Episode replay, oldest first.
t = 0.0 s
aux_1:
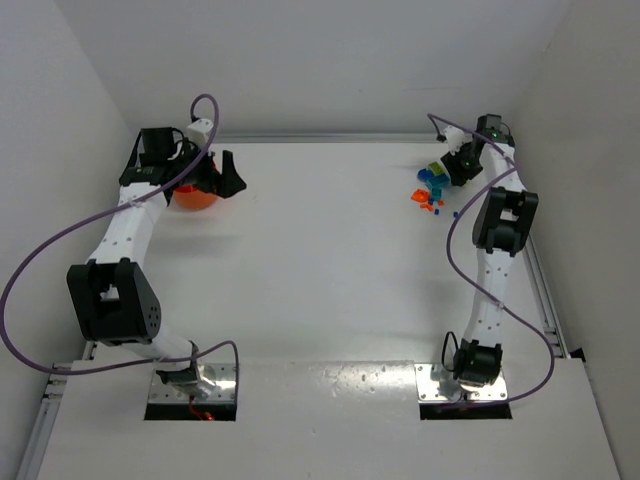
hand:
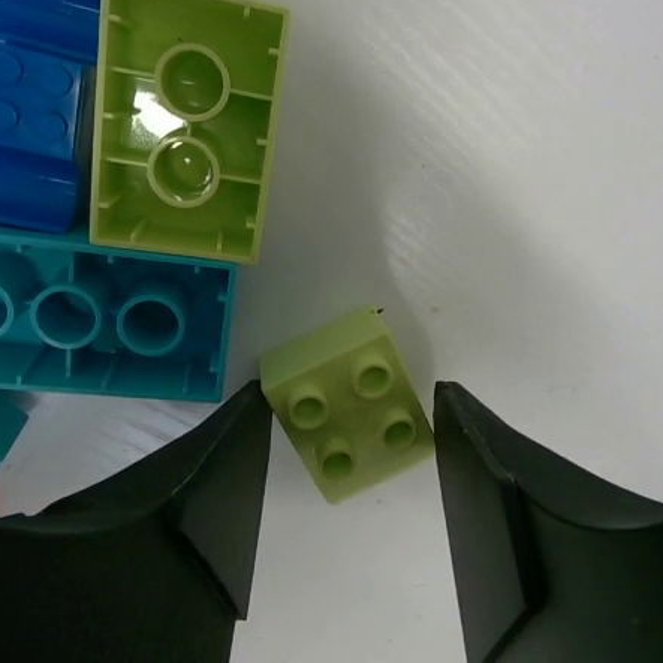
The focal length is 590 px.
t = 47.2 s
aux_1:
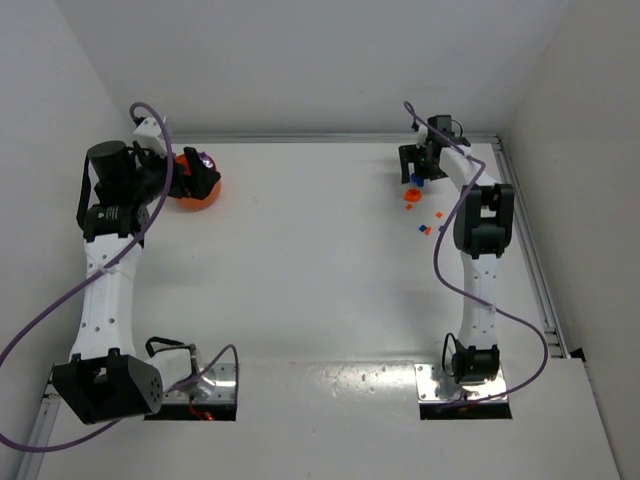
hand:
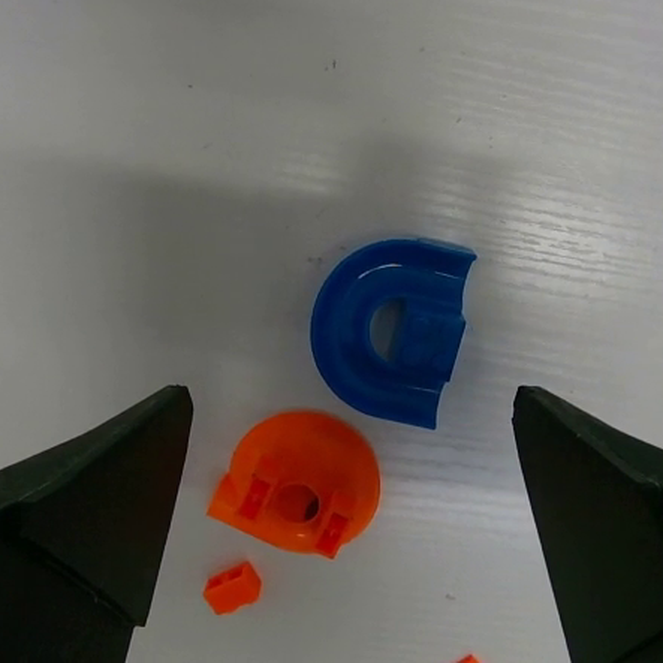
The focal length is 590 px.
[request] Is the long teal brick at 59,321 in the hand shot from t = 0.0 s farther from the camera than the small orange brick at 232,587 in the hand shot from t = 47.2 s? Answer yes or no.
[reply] no
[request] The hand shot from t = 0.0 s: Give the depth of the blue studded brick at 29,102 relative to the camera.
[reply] 10.2 centimeters
